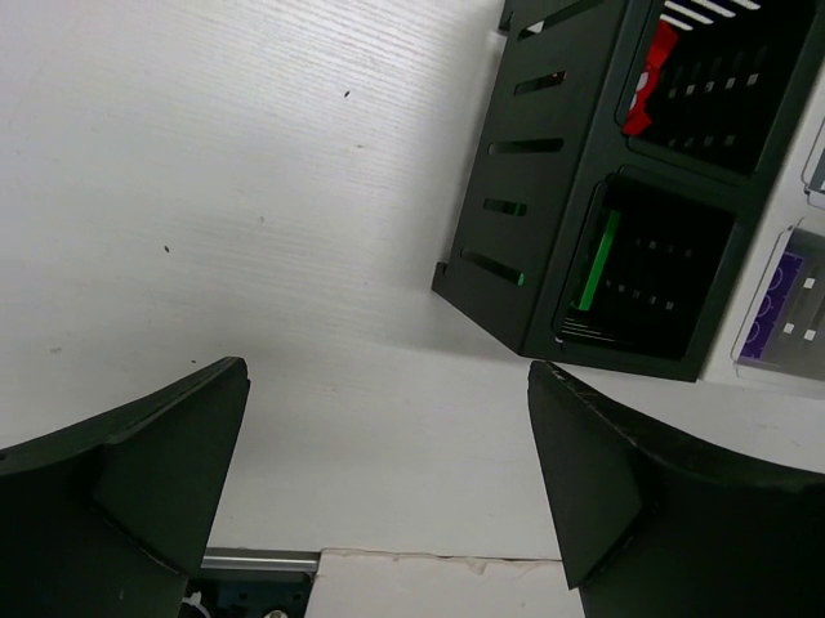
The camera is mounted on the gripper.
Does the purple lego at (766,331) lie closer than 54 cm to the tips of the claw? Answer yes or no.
yes
